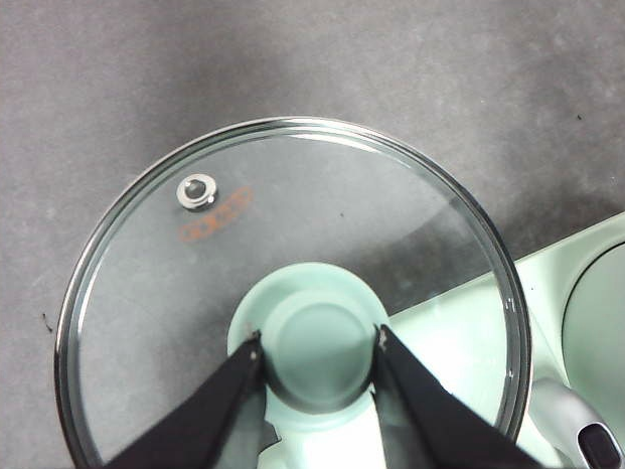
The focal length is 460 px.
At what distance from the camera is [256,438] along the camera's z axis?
0.109m

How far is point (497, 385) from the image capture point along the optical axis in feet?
0.527

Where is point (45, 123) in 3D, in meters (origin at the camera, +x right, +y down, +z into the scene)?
(-0.211, -0.088, 0.368)

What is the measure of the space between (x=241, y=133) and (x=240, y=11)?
282mm

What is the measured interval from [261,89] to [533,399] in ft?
0.980

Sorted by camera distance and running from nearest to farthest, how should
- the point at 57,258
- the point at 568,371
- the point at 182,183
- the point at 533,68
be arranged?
1. the point at 182,183
2. the point at 568,371
3. the point at 57,258
4. the point at 533,68

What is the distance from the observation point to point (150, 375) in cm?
33.6

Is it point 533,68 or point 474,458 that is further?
point 533,68

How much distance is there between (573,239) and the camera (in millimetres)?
315

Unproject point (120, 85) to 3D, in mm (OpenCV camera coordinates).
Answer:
(-156, -122, 377)

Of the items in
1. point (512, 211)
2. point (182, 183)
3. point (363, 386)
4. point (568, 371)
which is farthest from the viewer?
point (512, 211)

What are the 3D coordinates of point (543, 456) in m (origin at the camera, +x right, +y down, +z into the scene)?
(0.129, 0.123, 0.253)

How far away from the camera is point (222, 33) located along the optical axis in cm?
39.0

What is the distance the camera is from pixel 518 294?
15.8cm

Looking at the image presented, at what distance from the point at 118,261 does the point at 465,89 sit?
336 millimetres

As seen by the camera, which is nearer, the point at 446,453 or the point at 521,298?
the point at 446,453

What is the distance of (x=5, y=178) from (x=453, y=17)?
15.48 inches

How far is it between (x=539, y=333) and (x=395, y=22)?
11.08 inches

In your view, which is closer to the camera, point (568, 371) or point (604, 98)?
point (568, 371)

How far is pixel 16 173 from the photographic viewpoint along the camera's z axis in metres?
0.359

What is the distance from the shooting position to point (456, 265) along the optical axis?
349 mm

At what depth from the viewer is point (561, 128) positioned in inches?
15.32

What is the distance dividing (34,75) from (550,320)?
430mm
